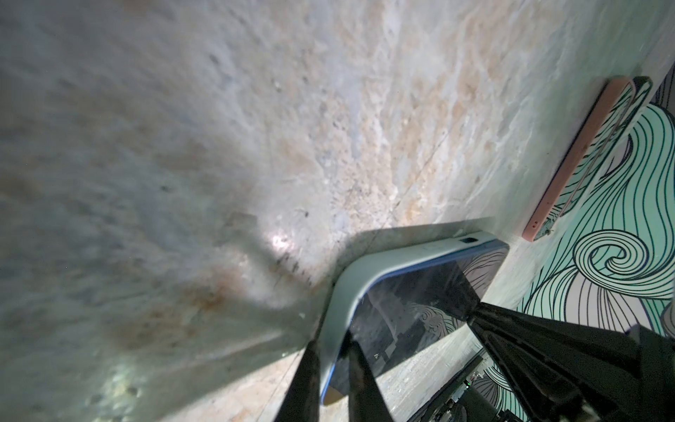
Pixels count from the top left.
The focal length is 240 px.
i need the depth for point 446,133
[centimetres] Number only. 9.4
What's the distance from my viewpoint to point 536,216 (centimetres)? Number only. 24.3
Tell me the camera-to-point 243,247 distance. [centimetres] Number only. 6.2
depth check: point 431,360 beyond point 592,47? Yes.
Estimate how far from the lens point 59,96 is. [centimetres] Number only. 3.4
